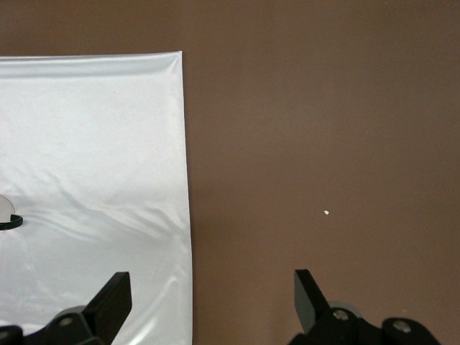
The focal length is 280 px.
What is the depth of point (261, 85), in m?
0.59
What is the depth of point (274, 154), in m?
0.60
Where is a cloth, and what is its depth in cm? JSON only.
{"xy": [93, 165], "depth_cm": 60.6}
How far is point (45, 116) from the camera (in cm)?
59.7
